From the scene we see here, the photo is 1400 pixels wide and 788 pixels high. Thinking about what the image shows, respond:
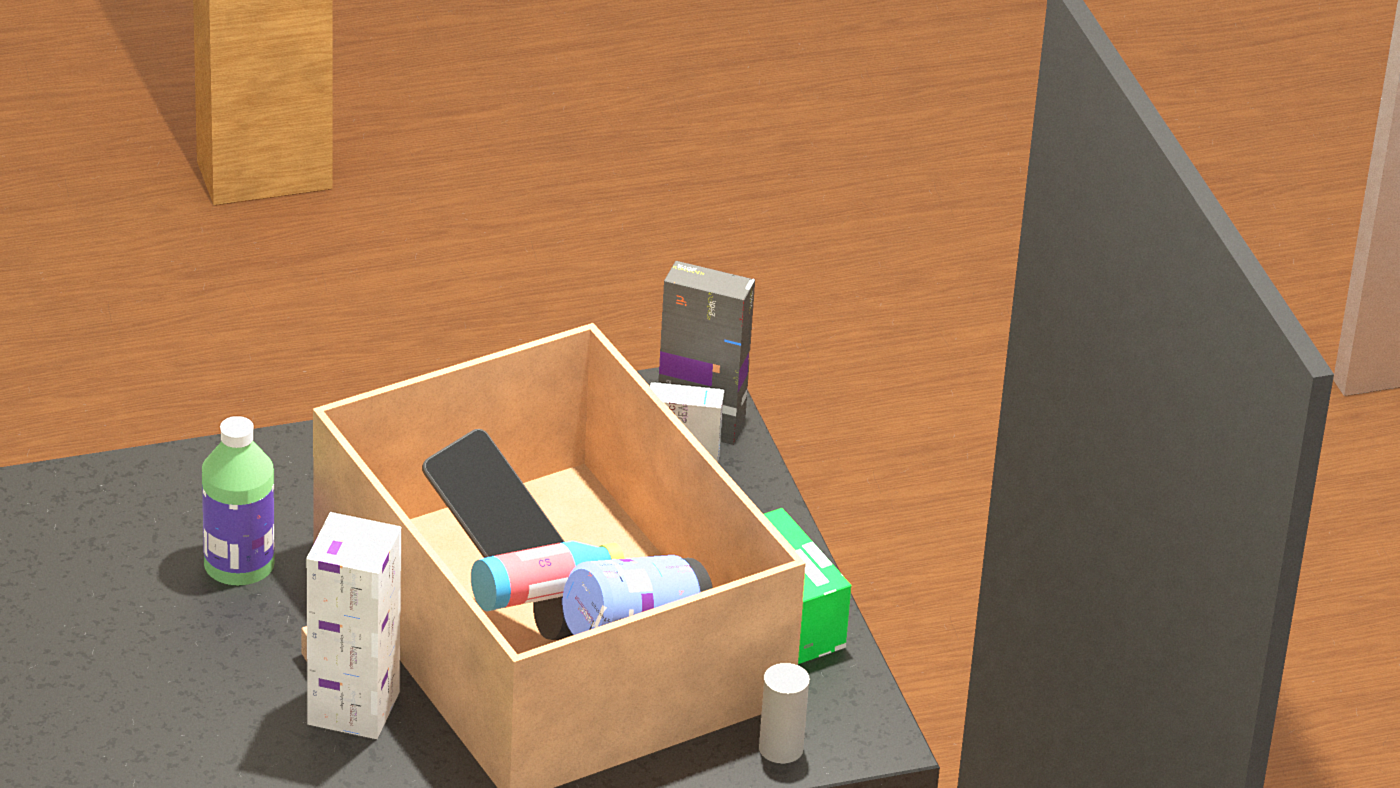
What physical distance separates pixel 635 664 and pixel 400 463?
0.397 metres

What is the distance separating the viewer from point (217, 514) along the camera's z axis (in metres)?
4.275

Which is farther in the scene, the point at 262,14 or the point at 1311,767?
the point at 262,14

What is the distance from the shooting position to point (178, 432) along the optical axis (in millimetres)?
5755

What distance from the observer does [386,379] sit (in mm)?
5862

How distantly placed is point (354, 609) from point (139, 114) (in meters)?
2.350

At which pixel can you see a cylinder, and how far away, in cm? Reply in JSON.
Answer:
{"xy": [784, 713], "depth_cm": 412.7}

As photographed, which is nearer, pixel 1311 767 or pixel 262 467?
pixel 262 467

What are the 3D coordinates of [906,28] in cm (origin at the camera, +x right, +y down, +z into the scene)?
(29.8, -52.7, 656.6)

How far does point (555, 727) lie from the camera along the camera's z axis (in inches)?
160.57

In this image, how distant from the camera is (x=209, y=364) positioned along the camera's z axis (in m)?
5.868

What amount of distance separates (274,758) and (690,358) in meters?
0.628

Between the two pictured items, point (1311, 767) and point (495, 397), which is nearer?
point (495, 397)

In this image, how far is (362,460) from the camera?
421.1 centimetres

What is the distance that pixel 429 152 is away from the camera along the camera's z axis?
6.264m

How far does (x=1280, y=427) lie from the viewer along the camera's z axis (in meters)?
4.087

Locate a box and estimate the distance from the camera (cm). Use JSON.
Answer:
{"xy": [353, 625], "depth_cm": 408.5}

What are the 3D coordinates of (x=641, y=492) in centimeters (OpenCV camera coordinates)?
(-5.6, 9.5, 438.6)

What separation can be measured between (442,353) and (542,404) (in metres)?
1.512
